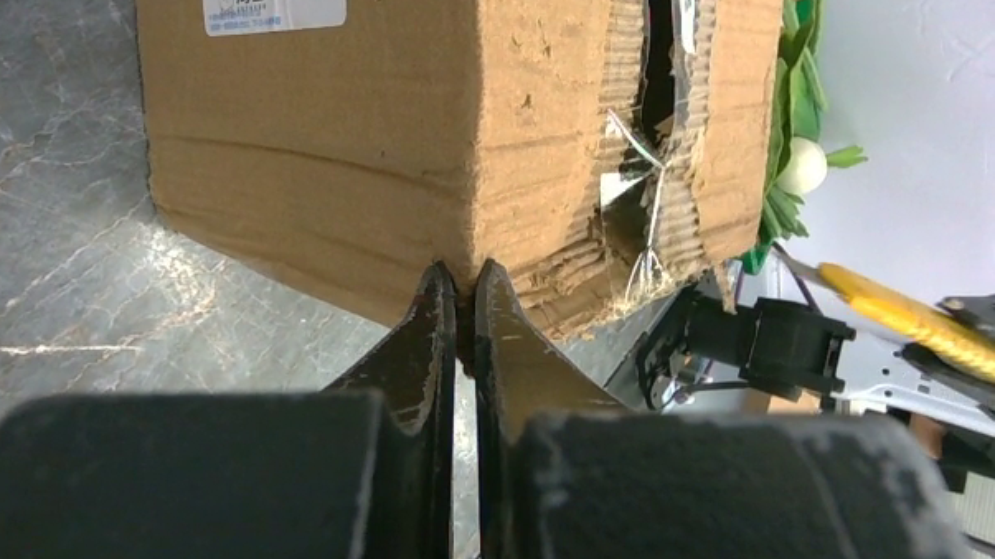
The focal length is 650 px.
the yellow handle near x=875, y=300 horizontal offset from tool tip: right 5.1 in
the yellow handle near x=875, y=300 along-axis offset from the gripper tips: 1.0 in
